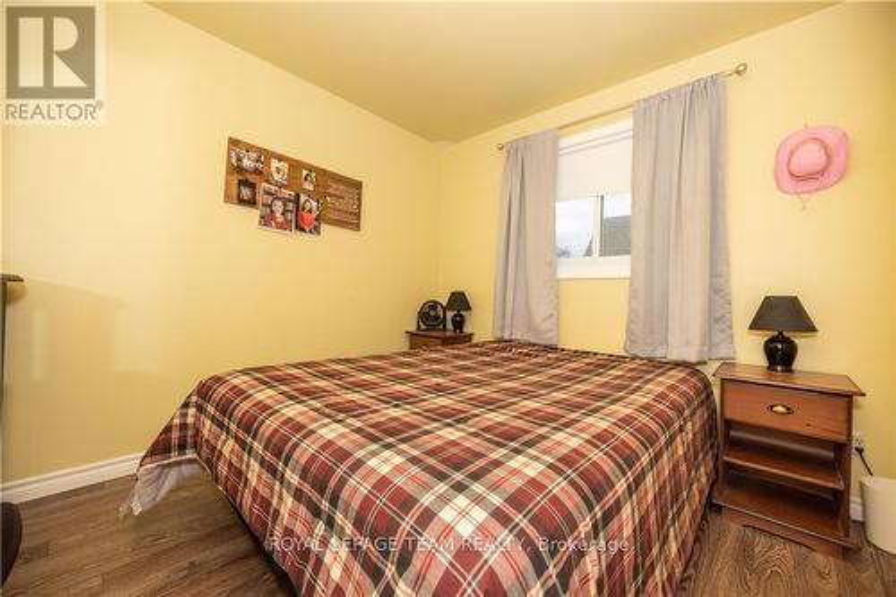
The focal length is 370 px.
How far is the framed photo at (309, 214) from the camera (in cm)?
262.9
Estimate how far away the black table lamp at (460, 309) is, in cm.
322.3
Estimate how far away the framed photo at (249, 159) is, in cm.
233.0
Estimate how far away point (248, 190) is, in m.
2.328
